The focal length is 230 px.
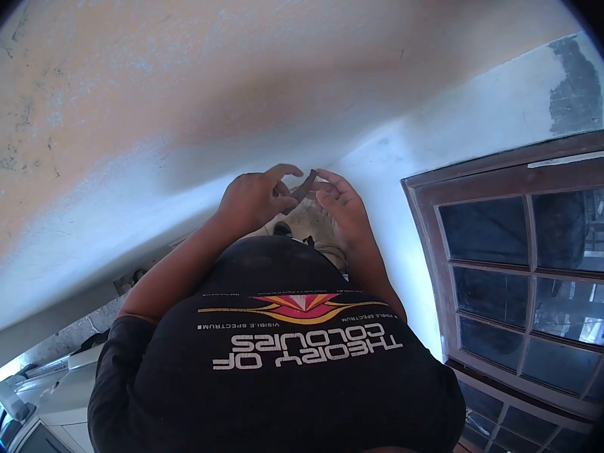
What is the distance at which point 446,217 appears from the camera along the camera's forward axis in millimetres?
679

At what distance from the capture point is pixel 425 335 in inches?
36.65

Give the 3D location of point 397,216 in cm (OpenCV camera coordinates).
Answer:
(37.9, -4.3, 86.7)

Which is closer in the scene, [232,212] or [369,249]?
[232,212]

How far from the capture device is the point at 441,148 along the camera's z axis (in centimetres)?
55.7

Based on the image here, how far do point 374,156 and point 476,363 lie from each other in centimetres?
97.9

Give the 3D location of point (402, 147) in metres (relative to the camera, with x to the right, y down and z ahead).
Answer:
(0.329, -0.261, 0.682)

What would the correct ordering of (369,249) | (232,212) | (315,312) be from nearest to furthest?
1. (315,312)
2. (232,212)
3. (369,249)

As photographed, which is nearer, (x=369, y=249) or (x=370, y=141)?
(x=369, y=249)

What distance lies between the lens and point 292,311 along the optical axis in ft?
0.725

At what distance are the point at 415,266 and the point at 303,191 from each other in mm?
700

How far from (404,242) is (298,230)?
2.221 feet

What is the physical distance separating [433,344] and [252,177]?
1.149 metres

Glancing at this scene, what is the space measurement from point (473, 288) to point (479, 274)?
0.217 ft

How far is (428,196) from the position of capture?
698 millimetres

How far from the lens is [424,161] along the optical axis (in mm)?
639

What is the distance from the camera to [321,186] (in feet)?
1.287

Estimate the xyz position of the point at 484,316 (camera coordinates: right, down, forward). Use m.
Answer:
(0.665, 0.313, 0.598)

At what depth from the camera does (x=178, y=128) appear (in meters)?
0.185

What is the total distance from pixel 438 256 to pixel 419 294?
0.230 m

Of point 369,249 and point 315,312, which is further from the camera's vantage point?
point 369,249

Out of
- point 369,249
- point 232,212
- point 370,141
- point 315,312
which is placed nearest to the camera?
point 315,312

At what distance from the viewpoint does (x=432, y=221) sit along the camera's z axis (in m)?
0.719
